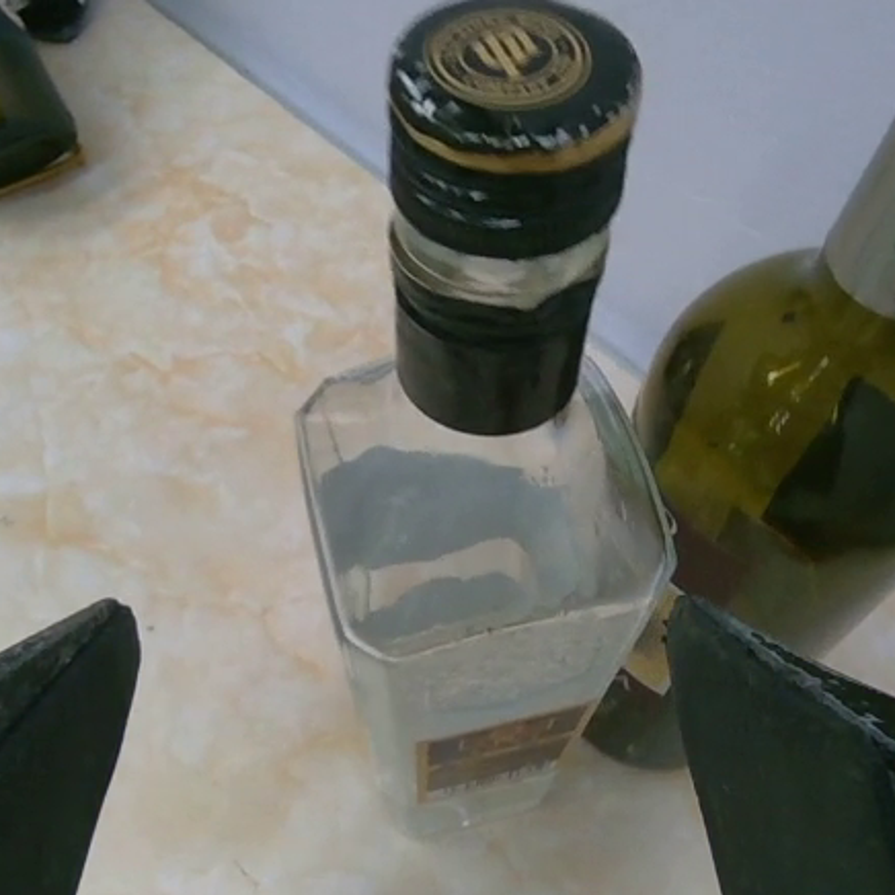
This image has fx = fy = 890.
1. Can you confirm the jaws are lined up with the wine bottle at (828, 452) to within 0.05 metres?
No
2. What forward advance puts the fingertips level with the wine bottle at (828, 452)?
0.034 metres in the pointing direction.
